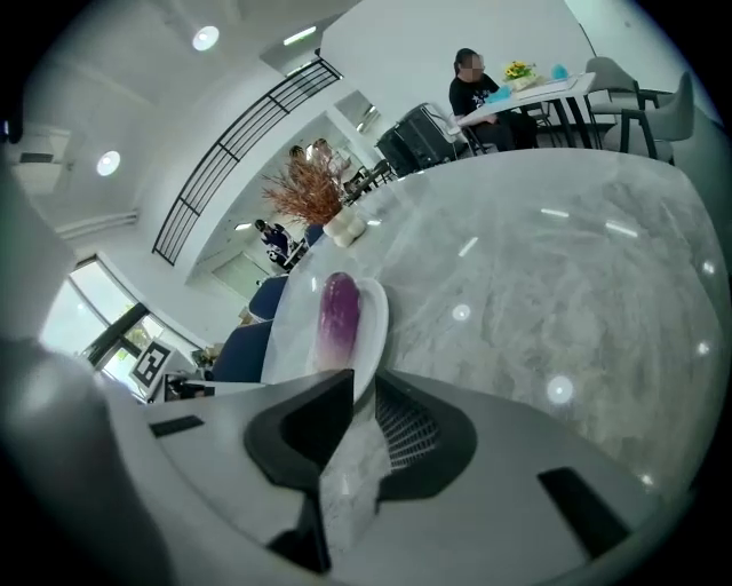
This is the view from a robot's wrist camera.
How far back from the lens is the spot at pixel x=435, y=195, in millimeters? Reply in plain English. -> The spot at pixel x=435, y=195 sits 291mm from the camera.
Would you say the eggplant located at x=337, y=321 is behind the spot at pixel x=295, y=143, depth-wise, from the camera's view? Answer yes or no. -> No.
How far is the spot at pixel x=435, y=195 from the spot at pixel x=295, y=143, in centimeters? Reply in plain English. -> The estimated distance from the spot at pixel x=295, y=143 to the spot at pixel x=435, y=195 is 455cm.
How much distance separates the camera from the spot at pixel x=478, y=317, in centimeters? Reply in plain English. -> The spot at pixel x=478, y=317 is at a depth of 11cm.
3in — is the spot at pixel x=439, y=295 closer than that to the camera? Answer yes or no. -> No.
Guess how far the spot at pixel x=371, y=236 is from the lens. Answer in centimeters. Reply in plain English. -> The camera is separated from the spot at pixel x=371, y=236 by 38cm.
